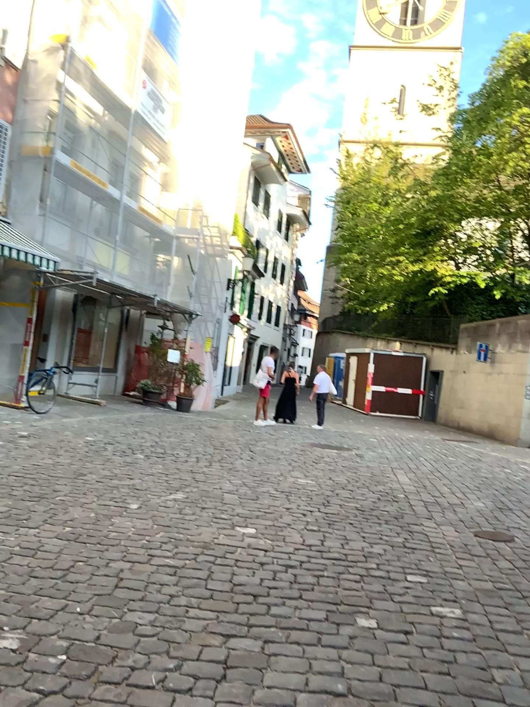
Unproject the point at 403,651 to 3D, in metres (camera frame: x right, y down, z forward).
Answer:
(0.61, 1.34, 2.57)

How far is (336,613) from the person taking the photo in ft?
9.43

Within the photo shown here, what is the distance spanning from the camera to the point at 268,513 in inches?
187

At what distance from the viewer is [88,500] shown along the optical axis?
14.6 ft

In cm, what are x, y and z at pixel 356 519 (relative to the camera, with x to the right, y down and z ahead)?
(77, 146, 494)

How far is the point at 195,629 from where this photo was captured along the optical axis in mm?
2604

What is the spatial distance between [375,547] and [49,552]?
7.09ft

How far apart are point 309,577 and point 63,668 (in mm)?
1539

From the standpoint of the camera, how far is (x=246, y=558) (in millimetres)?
3619

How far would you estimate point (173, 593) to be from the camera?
298cm

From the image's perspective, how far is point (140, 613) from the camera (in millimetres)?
2738

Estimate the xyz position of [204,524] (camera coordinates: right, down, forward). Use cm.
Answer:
(-43, 128, 421)

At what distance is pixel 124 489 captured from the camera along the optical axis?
480cm

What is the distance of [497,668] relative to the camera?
8.23ft
